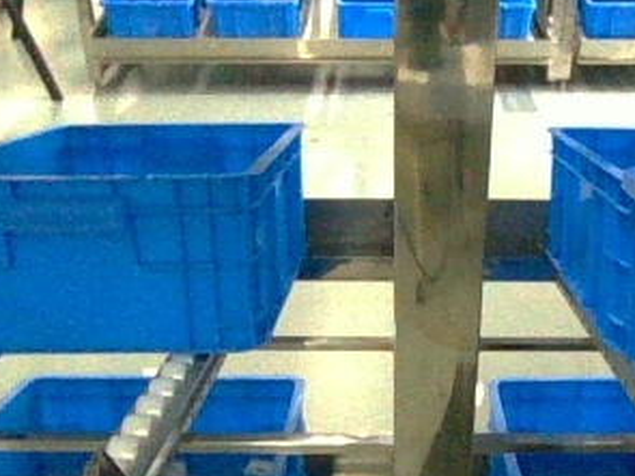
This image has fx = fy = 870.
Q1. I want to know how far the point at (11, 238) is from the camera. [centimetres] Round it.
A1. 78 cm

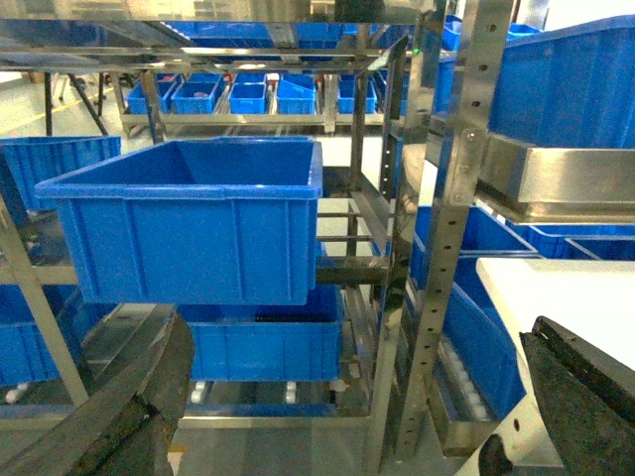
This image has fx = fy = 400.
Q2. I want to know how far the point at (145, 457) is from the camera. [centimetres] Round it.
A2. 8 cm

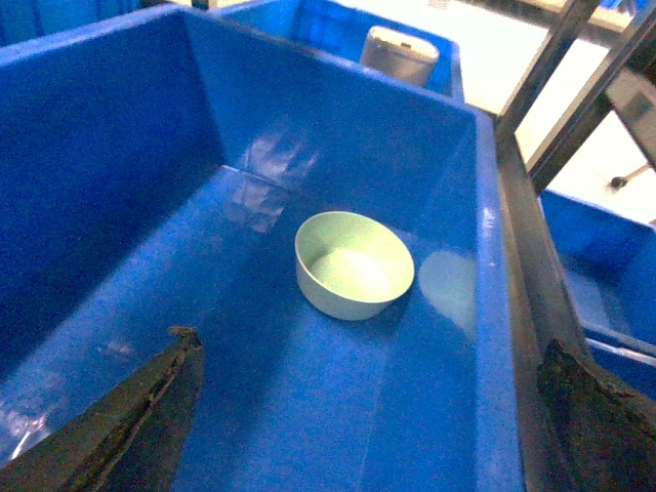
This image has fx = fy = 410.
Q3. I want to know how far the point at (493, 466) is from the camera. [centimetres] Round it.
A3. 15 cm

